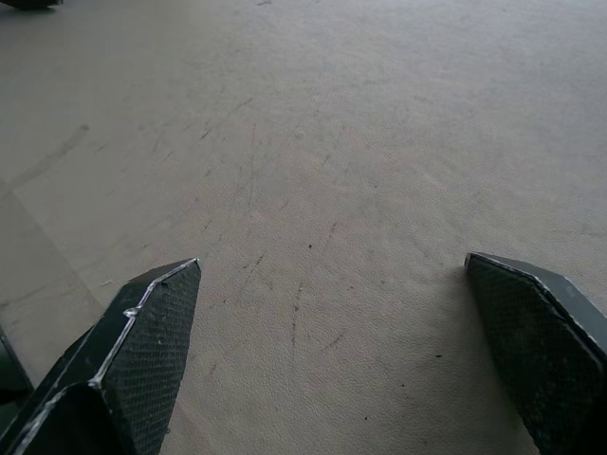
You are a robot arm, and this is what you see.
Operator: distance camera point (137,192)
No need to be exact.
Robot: 14 cm
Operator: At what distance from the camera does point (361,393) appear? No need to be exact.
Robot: 9 cm
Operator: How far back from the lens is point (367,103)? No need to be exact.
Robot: 15 cm
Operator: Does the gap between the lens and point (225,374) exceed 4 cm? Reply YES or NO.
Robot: YES
